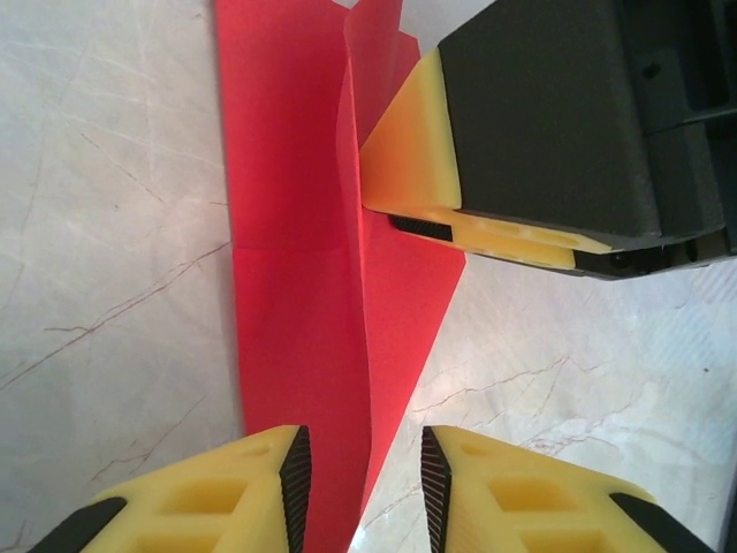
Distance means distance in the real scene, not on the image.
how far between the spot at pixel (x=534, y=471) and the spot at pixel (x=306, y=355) 7.0 cm
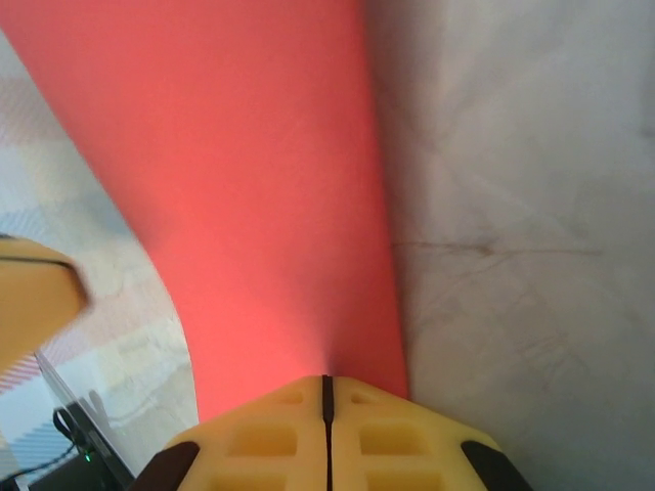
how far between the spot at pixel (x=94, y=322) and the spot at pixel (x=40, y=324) 17.0 cm
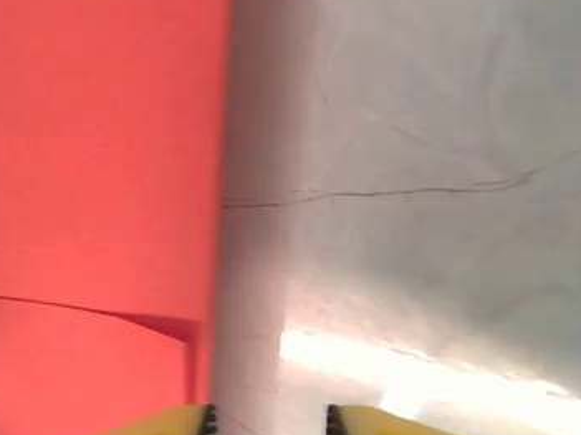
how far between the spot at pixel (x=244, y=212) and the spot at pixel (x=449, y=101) 4.3 cm
